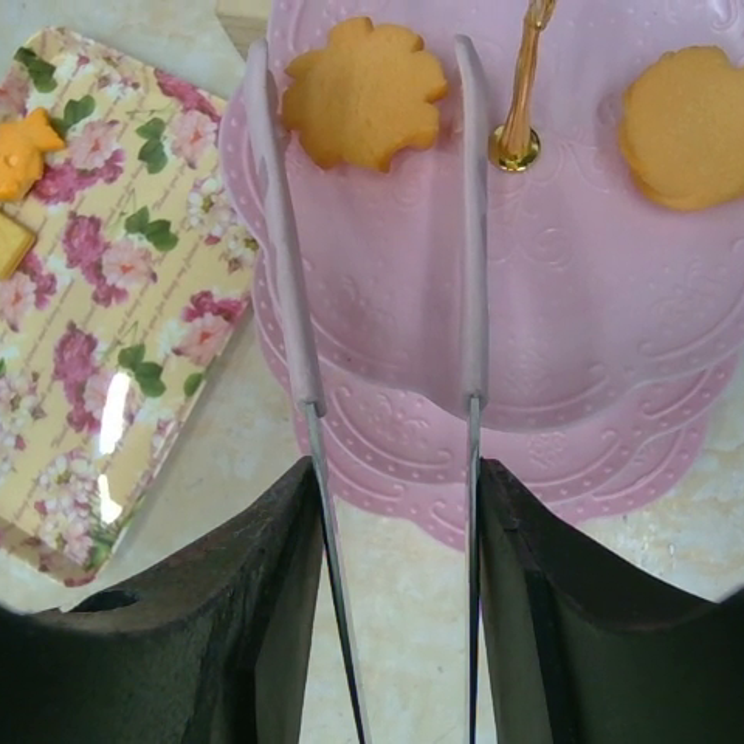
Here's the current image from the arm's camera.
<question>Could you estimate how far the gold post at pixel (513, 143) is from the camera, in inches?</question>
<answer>7.0</answer>
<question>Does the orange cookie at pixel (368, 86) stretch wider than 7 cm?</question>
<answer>no</answer>
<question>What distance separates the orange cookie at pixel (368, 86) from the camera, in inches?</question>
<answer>7.0</answer>
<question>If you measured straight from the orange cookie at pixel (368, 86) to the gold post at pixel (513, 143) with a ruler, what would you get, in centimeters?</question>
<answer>4.1</answer>
